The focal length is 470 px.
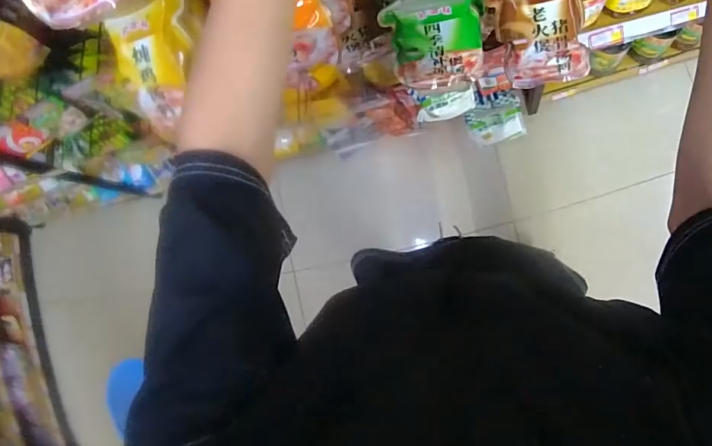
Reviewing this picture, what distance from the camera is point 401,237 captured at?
1.587 m

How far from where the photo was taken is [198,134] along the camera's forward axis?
0.311 m

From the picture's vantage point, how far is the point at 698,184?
1.064 feet

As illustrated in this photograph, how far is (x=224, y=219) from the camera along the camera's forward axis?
0.982 ft

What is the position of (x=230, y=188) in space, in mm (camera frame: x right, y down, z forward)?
(-86, -21, 312)

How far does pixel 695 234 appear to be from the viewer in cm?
32.1

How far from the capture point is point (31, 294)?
6.505 feet

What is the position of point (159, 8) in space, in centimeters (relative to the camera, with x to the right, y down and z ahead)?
(-21.4, -21.3, 42.4)

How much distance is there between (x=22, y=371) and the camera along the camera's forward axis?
1621mm

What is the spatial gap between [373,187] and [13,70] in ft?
3.910

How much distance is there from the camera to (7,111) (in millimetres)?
902

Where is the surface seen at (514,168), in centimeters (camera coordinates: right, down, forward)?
(51.1, -16.6, 144.2)

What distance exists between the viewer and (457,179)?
1.522 metres
